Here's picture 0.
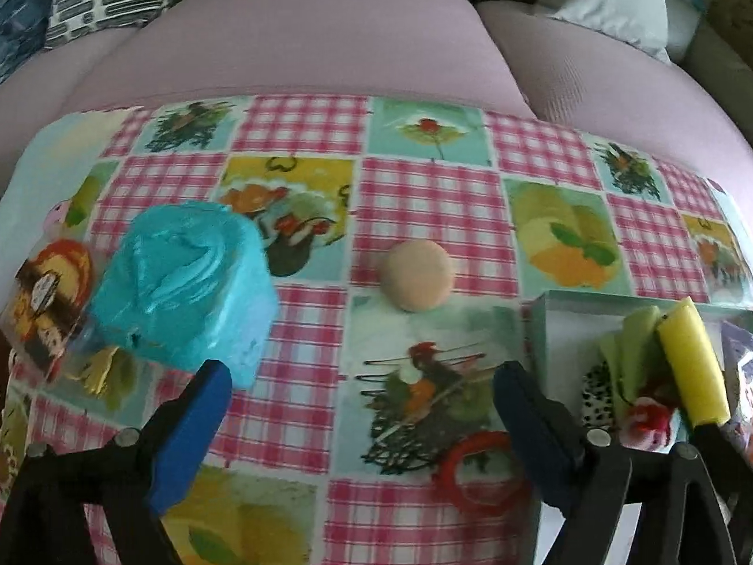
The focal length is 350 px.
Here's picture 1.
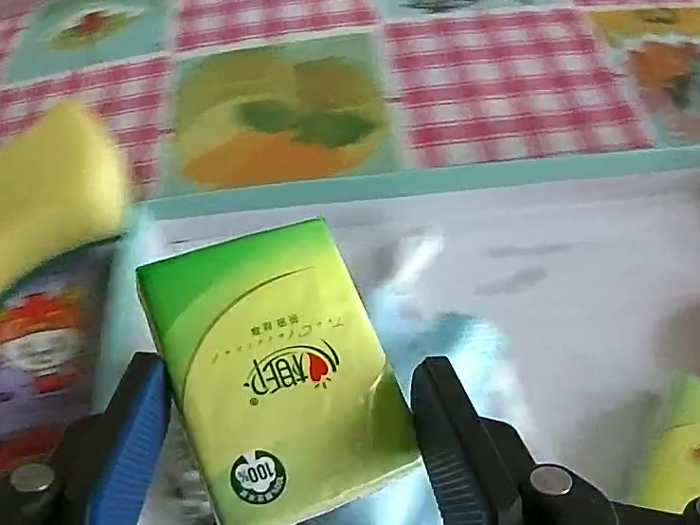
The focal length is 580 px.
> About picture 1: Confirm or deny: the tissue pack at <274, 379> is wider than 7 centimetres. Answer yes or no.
No
